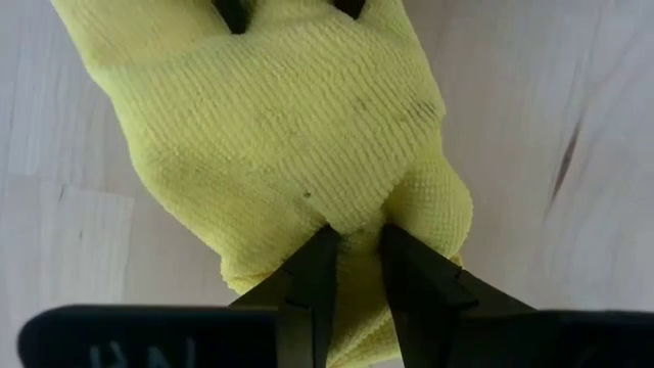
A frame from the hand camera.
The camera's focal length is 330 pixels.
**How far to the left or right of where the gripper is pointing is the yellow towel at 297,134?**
1.8 cm left

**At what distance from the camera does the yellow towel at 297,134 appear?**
8.7 cm

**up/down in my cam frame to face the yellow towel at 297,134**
Up

